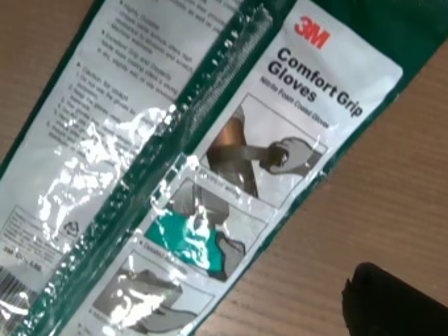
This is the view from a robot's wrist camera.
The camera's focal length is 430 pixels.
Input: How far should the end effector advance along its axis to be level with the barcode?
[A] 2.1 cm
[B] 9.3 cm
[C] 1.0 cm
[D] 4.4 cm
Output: [B]
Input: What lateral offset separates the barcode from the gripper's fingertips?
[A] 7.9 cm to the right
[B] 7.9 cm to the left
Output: [B]
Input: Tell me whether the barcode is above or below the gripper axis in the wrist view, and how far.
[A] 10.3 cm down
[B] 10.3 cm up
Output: [A]
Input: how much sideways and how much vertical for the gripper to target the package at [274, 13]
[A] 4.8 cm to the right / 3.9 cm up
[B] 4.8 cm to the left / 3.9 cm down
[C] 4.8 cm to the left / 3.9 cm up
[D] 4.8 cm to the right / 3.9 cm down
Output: [A]
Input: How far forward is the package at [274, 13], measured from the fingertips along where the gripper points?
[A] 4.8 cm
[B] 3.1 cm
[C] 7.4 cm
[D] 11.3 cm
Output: [D]
